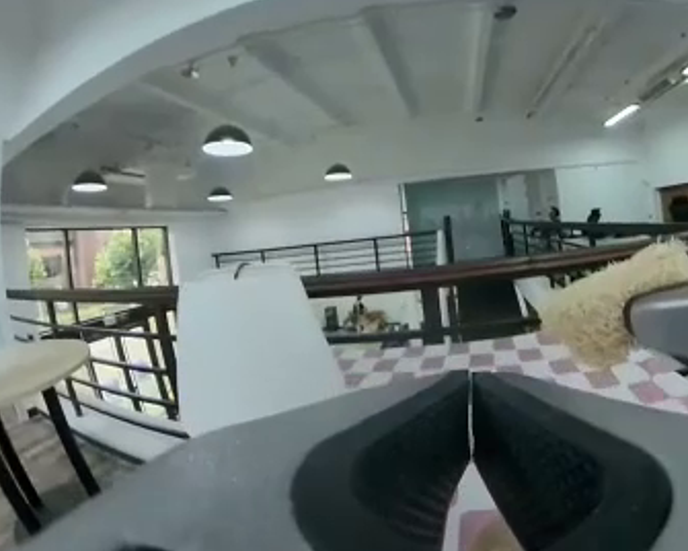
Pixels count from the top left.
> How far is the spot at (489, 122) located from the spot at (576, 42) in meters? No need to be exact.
It's about 2.4 m.
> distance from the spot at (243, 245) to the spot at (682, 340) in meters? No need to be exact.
Around 7.4 m, point to point.
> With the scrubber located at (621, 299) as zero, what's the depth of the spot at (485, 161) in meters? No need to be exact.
by 4.9 m
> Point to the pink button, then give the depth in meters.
I can't see the pink button here.
